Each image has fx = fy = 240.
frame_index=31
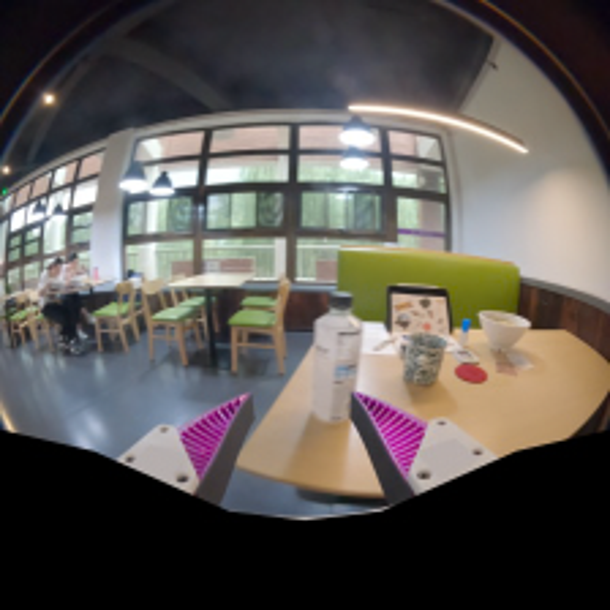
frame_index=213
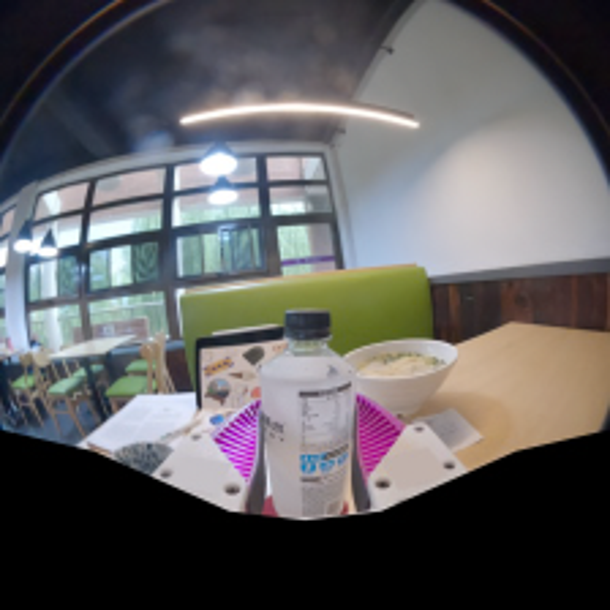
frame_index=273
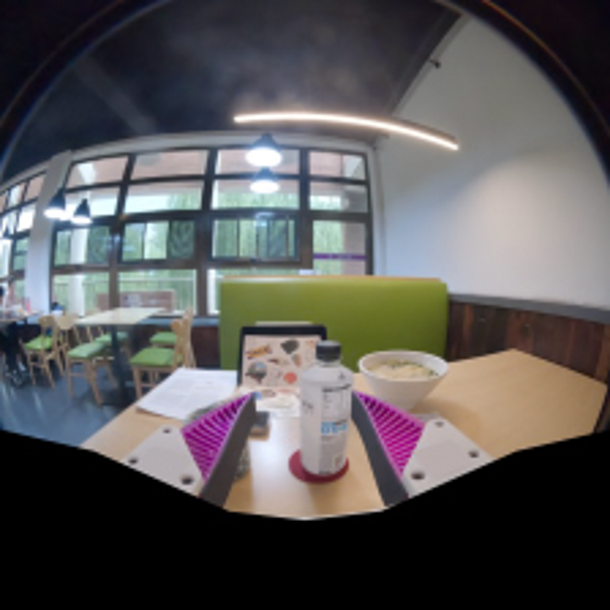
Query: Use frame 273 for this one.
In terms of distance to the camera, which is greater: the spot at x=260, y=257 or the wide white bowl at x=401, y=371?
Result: The spot at x=260, y=257.
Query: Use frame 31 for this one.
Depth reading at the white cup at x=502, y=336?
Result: 0.50 m.
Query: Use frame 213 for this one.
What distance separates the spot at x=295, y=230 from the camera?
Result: 3.05 m.
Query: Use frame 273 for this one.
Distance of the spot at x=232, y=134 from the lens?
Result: 2.59 m.
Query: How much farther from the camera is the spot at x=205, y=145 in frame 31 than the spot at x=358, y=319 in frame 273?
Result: 1.46 m.
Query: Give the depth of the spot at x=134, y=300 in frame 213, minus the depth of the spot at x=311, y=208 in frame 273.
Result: -0.66 m.
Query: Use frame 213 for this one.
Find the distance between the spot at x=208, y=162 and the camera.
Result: 1.55 m.
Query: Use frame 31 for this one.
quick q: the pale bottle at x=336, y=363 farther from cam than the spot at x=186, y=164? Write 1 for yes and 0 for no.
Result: 0
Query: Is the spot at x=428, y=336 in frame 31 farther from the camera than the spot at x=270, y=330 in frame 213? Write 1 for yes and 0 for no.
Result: 0
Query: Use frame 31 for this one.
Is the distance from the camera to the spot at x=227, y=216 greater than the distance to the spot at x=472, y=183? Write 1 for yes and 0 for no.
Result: 1
